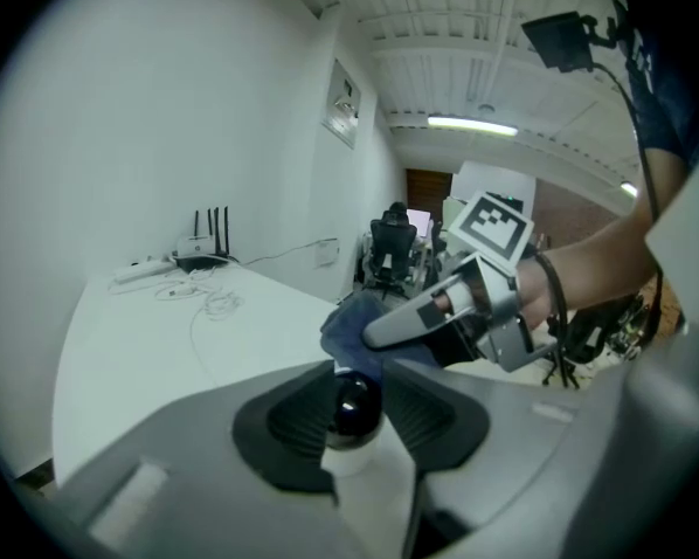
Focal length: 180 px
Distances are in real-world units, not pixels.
pixel [302, 207] → pixel [239, 332] length ... 922 mm
pixel [389, 173] → pixel [284, 128] length ... 2486 mm
3D dist pixel [292, 146] to pixel [248, 352] ... 1183 mm
farther-by pixel [389, 173] vs pixel [284, 128] ... 1985 mm
pixel [292, 146] depth value ... 921 mm
